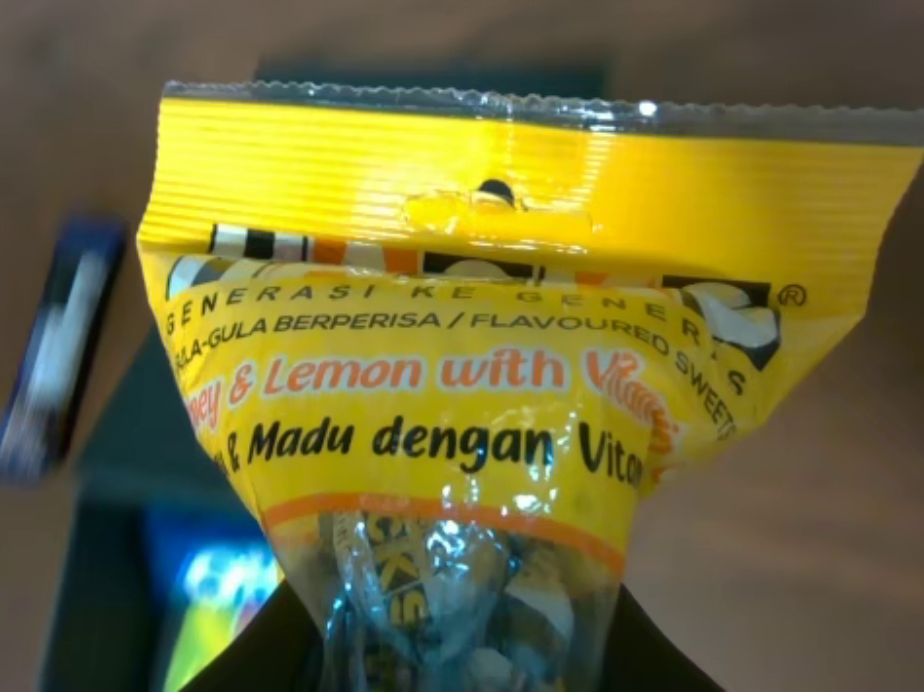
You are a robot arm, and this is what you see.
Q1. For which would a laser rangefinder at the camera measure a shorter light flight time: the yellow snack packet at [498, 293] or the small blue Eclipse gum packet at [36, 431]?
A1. the yellow snack packet

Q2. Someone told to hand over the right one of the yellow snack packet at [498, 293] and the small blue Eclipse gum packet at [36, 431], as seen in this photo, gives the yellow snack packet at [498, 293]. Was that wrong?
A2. no

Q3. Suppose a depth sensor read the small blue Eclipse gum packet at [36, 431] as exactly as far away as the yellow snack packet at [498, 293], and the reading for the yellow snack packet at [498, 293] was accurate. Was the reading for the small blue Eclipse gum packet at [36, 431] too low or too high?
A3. too low

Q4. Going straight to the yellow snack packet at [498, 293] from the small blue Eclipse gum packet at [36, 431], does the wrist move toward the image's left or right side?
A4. right

